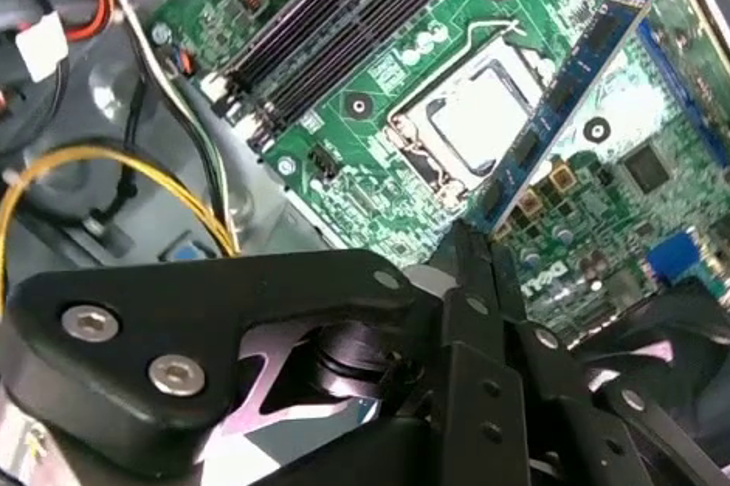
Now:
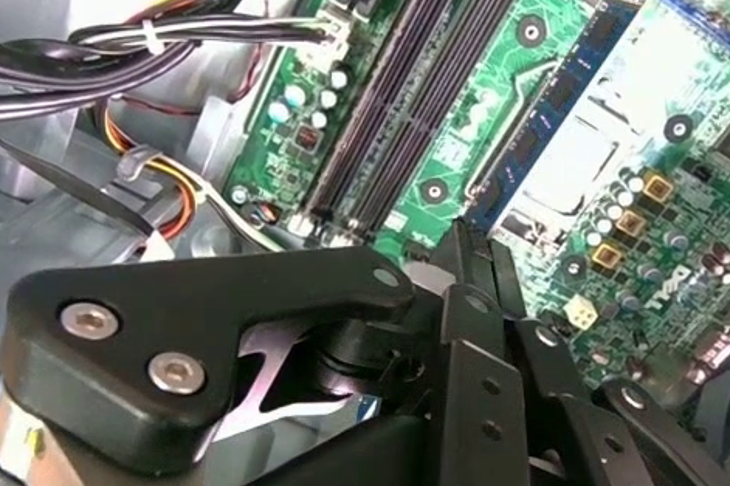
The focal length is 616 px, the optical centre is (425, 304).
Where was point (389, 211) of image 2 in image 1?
[308, 108]
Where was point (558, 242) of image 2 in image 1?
[459, 198]
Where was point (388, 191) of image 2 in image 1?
[313, 87]
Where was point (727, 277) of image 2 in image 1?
[596, 285]
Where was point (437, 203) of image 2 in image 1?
[358, 119]
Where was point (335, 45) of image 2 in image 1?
out of view
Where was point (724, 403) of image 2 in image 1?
hidden
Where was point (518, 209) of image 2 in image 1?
[432, 153]
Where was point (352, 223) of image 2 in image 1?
[268, 106]
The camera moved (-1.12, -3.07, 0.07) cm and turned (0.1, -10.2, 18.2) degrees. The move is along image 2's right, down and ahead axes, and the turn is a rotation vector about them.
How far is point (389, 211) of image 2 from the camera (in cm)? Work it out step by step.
In image 1: (308, 108)
Lens distortion: small
With the camera's turn undone = (308, 108) rotated by (-0.1, 10.2, -18.2) degrees = (364, 142)
Parallax in y = 142 - 211 = -69 px
Pixels from centre = 142 - 304 = -162 px
Depth = (focal length * move down - pixels from centre * move ahead) / parallax = (616 * (-3.07) - (-162) * 0.07) / (-69) = (-1891.12 - (-11.34)) / (-69) = -1879.78 / (-69) = 27.2 cm
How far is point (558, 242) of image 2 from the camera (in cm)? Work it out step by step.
In image 1: (459, 198)
Lens distortion: small
With the camera's turn undone = (459, 198) rotated by (-0.1, 10.2, -18.2) degrees = (533, 174)
Parallax in y = 174 - 242 = -68 px
Pixels from centre = 174 - 304 = -130 px
Depth = (focal length * move down - pixels from centre * move ahead) / parallax = (616 * (-3.07) - (-130) * 0.07) / (-68) = (-1891.12 - (-9.1)) / (-68) = -1882.02 / (-68) = 27.7 cm
